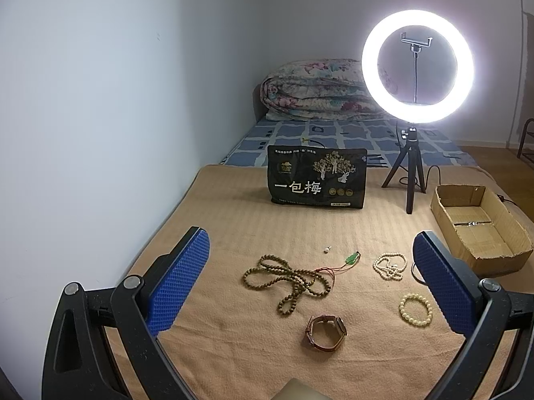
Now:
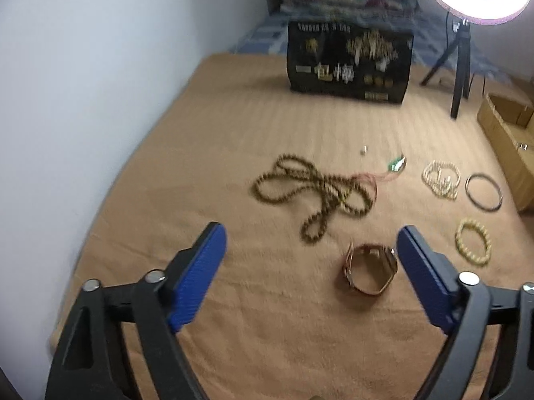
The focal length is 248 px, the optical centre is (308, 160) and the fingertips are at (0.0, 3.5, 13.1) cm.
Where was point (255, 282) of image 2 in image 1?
[243, 342]
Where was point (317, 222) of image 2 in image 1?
[288, 302]
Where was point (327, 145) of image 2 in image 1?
[298, 247]
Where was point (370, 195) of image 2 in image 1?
[329, 283]
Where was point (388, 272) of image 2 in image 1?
[340, 335]
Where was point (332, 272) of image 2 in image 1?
[299, 336]
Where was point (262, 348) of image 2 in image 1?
[248, 385]
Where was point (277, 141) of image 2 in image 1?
[260, 244]
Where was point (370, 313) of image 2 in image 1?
[328, 363]
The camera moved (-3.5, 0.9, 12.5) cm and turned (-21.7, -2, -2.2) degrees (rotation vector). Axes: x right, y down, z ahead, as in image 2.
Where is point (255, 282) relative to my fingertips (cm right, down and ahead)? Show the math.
Match in image 1: (243, 342)
Lens distortion: too large to triangulate
Depth by eye ≈ 23.6 cm
Right of the camera ≈ -5.7 cm
Down from the camera ≈ 12.9 cm
Offset = (right, down, depth) - fingertips = (-5.7, 12.9, 23.6) - (0.0, 3.5, 13.1) = (-5.7, 9.4, 10.5) cm
Between the fingers? no
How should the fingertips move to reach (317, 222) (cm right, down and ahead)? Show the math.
Match in image 1: (288, 302)
Lens distortion: too large to triangulate
Depth by eye ≈ 28.6 cm
Right of the camera ≈ 1.0 cm
Down from the camera ≈ 7.3 cm
Offset = (right, down, depth) - fingertips = (1.0, 7.3, 28.6) - (0.0, 3.5, 13.1) = (1.0, 3.8, 15.5) cm
Between the fingers? no
